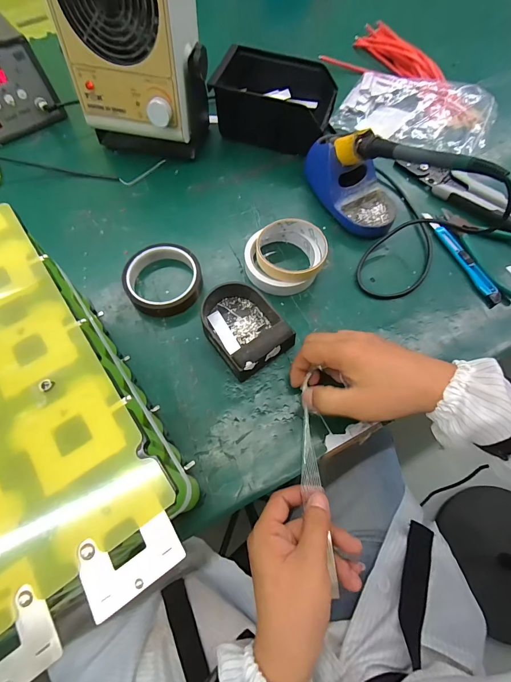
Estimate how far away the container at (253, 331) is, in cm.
37.4
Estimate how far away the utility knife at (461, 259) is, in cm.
43.6
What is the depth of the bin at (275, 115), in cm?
50.4
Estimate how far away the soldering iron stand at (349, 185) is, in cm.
44.3
